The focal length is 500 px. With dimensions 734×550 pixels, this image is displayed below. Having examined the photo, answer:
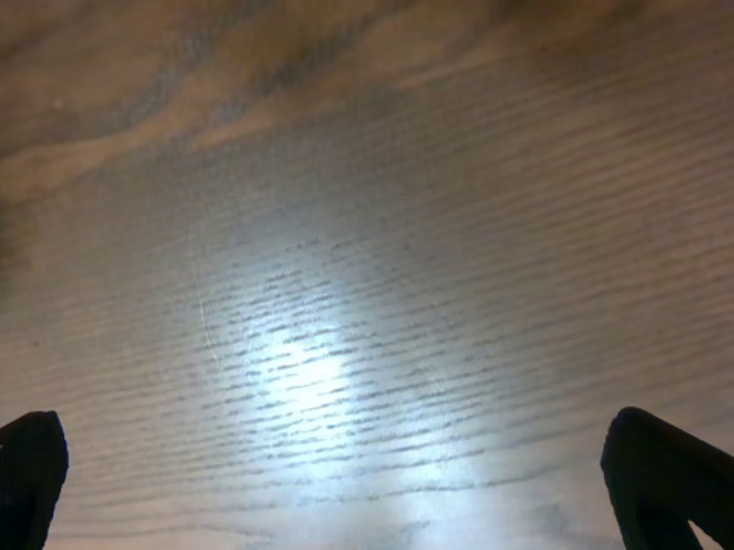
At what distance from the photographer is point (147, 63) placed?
0.17 m

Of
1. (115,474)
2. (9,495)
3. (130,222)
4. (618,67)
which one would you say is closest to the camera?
(9,495)

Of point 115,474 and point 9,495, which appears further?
point 115,474

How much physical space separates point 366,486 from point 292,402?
0.170 feet

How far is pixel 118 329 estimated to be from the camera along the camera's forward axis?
200mm

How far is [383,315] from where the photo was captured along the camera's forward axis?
0.629 feet

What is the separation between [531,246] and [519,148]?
35mm

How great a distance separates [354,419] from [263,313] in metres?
0.06

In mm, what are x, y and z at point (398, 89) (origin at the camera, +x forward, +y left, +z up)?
(164, -10, 61)

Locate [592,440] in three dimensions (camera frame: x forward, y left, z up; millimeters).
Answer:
(204, -90, -67)

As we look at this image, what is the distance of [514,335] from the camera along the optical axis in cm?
19.1

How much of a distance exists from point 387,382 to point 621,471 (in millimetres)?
121

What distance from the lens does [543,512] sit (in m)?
0.22

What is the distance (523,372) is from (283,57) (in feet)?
0.47

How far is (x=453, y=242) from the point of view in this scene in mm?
180

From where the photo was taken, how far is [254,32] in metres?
0.16

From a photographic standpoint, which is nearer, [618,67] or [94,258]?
[618,67]

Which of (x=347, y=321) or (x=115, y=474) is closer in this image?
(x=347, y=321)

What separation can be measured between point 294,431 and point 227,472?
41 millimetres

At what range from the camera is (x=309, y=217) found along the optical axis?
18.0 centimetres

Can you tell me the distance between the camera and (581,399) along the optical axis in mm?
198

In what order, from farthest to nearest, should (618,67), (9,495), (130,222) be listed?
(130,222) → (618,67) → (9,495)

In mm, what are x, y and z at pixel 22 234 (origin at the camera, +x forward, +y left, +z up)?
(189, 138, 16)
